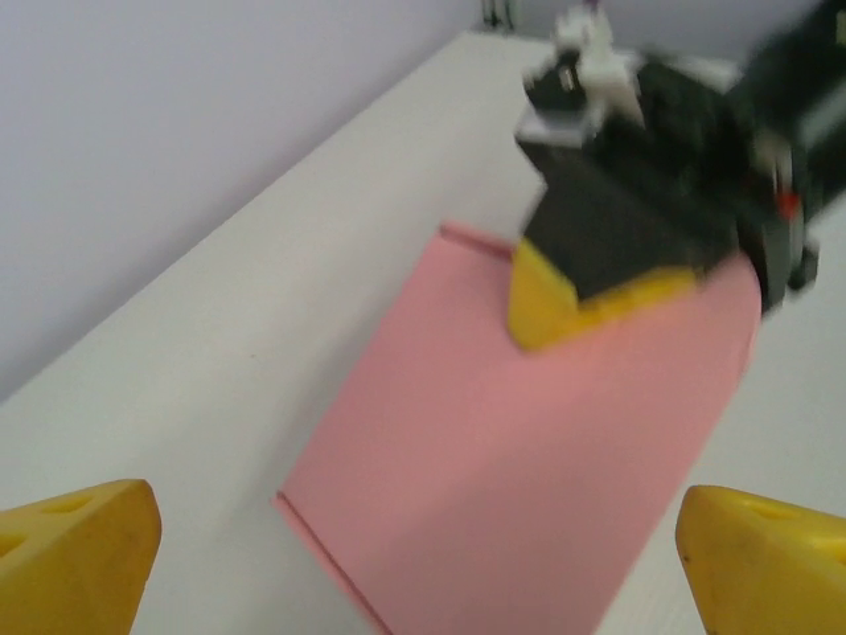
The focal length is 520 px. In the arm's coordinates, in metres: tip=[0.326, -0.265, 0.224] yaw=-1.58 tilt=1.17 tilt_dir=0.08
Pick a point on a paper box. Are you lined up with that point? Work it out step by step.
Paper box: at (528, 450)
Where the gripper would land, going straight down: (492, 623)
Offset right in the image ≈ 0.019 m
Offset up in the image ≈ 0.049 m
Image right, in the arm's axes = (cos(yaw), sin(yaw)) = (cos(-1.58), sin(-1.58)) = (-0.009, -1.000)
Image up, in the arm's axes = (-sin(yaw), cos(yaw)) = (1.000, -0.009)
Move = offset right · image right + offset up · image up = 0.019 · (-0.009, -1.000) + 0.049 · (1.000, -0.009) = (0.049, -0.019) m
Target = tip + move = (0.326, -0.265) + (0.049, -0.019) = (0.375, -0.284) m
Length of the move = √(0.049² + (-0.019)²) = 0.053 m
Lined up (within 0.02 m)? 0.053 ≥ 0.02, so no
